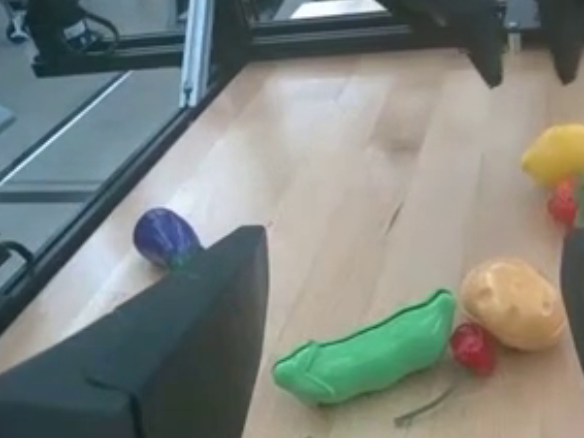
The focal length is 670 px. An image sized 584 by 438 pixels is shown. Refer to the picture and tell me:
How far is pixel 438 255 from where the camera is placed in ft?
1.334

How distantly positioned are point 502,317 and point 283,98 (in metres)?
0.392

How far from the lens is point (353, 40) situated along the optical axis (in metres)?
0.697

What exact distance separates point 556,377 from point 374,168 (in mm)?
233

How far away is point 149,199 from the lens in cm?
55.2

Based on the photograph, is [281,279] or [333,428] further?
[281,279]

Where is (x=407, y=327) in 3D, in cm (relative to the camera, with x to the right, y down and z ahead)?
(5.7, 5.2, 32.4)

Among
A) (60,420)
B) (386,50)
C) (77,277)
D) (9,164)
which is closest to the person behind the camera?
(60,420)

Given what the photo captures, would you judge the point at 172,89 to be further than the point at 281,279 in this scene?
Yes

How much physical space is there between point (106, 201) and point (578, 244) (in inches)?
19.53

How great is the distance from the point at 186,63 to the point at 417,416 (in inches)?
19.21

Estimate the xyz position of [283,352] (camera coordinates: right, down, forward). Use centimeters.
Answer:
(-0.3, 7.2, 37.4)

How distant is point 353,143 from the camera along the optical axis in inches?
21.50

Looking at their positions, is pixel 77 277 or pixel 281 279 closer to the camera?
pixel 281 279

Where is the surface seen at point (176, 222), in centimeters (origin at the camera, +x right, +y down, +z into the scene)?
(-7.4, 0.1, 44.8)

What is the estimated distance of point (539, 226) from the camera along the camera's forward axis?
404mm

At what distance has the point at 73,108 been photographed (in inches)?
126.61

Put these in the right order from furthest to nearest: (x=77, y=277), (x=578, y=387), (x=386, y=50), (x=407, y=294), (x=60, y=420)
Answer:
(x=386, y=50)
(x=77, y=277)
(x=407, y=294)
(x=578, y=387)
(x=60, y=420)

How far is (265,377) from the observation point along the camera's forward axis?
1.195 feet

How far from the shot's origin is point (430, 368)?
33.5 cm

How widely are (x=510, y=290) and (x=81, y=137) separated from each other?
9.521 ft

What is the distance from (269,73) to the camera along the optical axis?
721mm

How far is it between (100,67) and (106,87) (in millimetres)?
2730
